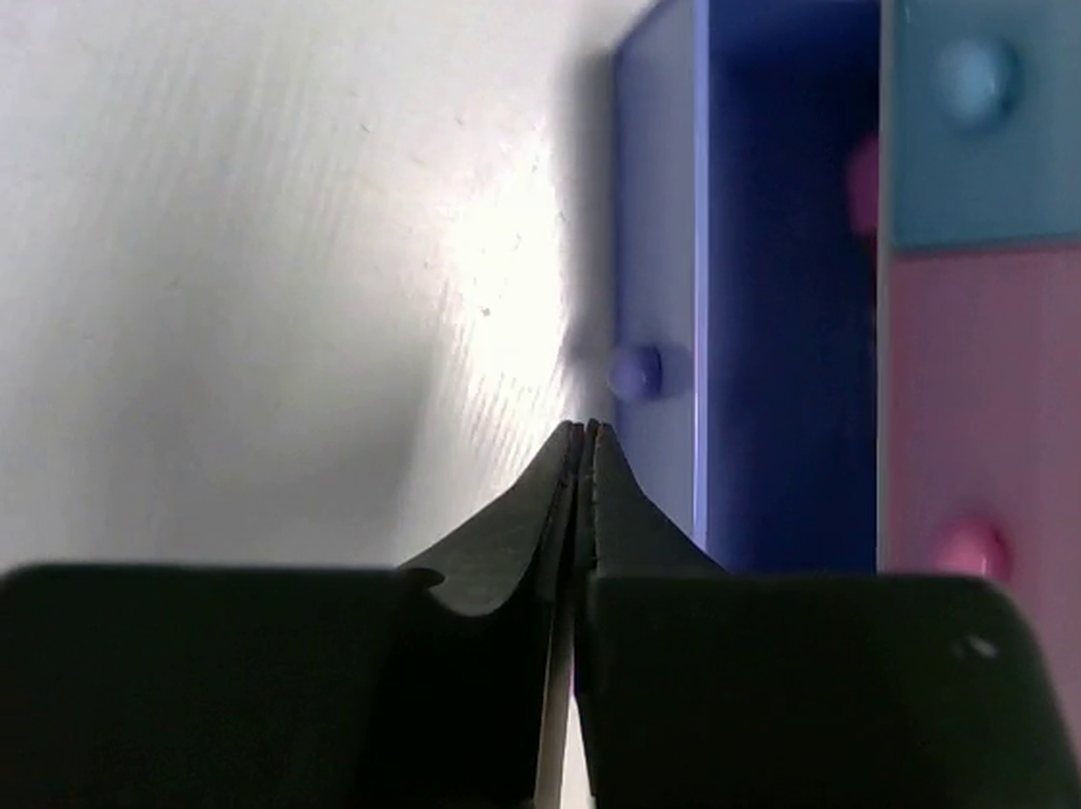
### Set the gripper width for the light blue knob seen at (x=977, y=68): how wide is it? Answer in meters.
0.018m

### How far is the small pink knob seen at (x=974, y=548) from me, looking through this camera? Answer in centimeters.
17.8cm

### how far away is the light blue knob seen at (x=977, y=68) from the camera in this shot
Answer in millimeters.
176mm

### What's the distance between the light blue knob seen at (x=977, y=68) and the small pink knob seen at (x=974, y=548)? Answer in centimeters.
11.3cm

